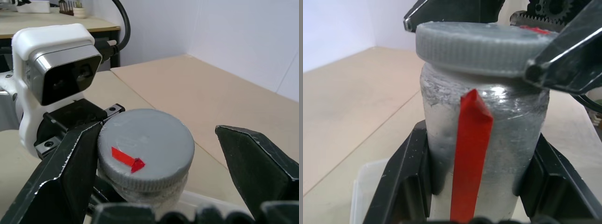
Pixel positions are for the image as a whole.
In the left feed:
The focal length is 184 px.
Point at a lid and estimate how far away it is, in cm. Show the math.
Location: (147, 145)
Edge pixels: (98, 150), (193, 150)
Apparent span = 193 − 98 = 95 px
Real span ≈ 4.6 cm
Depth = focal length × real span / apparent span = 184 × 4.6 / 95 = 8.9 cm
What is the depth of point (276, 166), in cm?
6.1
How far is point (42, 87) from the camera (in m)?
0.109
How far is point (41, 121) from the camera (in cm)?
14.4
